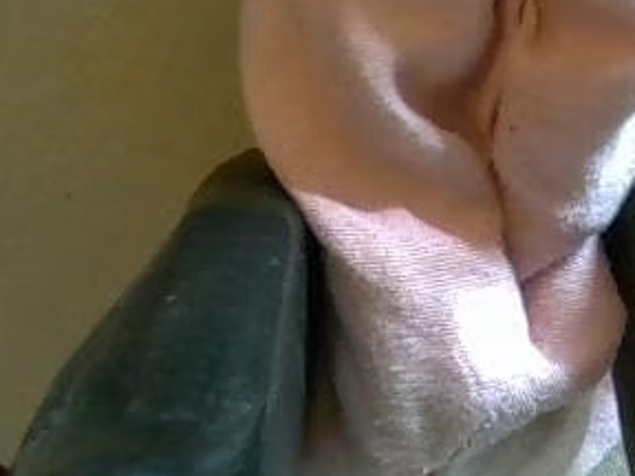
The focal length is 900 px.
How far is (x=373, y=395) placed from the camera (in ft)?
0.260

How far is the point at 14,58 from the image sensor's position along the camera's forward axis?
11.7cm

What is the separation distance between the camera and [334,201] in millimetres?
76

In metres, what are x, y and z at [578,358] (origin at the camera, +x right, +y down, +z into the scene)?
(0.023, 0.011, 0.079)

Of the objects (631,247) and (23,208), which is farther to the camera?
(23,208)

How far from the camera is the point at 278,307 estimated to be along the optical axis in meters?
0.065

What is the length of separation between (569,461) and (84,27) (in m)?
0.082

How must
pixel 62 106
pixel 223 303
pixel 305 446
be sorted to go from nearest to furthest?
pixel 223 303 < pixel 305 446 < pixel 62 106

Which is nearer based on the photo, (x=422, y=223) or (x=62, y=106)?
(x=422, y=223)

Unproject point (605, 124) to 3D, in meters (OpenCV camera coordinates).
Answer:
(0.023, -0.009, 0.068)

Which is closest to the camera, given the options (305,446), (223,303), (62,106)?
(223,303)

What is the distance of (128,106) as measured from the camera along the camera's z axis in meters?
0.110

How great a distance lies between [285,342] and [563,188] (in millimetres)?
26

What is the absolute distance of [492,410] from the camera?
78mm

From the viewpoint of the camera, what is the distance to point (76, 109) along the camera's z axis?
0.374 ft

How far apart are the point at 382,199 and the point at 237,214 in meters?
0.012

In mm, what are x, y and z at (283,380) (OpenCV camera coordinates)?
(-2, 10, 65)

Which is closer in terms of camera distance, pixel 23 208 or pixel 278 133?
pixel 278 133

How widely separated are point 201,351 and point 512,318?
0.097 ft

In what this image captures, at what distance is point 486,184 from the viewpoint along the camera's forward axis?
0.249 feet

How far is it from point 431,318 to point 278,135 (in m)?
0.021

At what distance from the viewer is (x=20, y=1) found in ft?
0.376

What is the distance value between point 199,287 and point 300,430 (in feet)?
0.067
